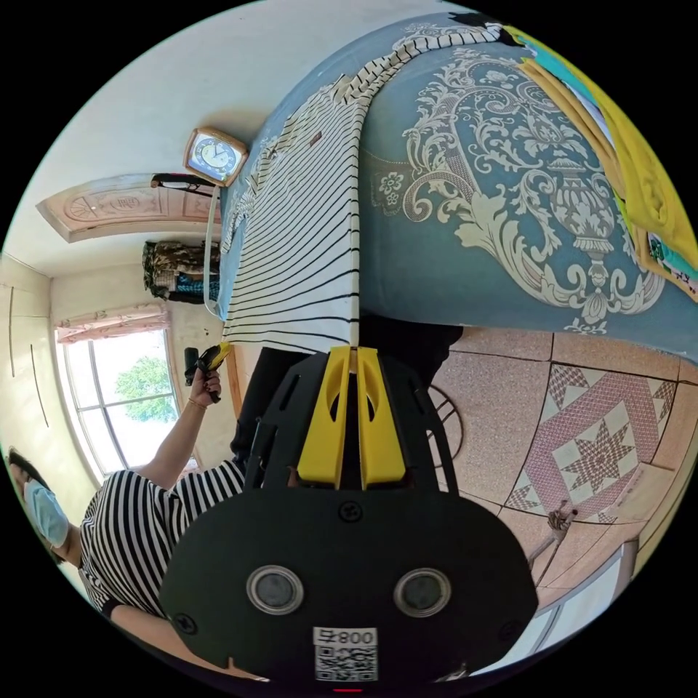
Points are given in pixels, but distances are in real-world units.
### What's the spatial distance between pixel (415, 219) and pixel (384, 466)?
0.281 meters

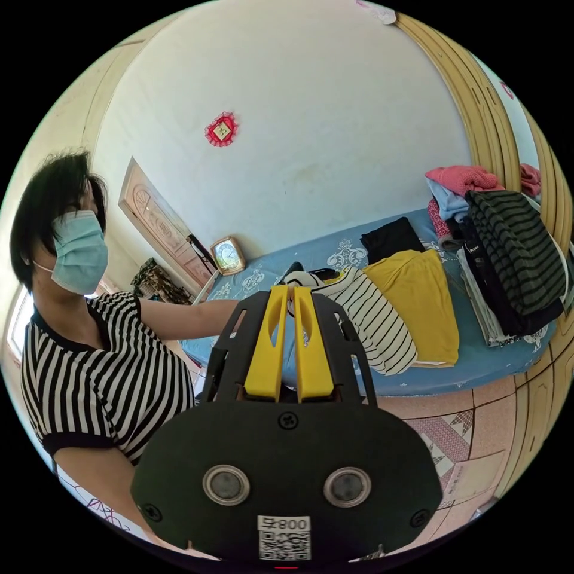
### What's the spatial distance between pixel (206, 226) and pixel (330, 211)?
1.352 meters

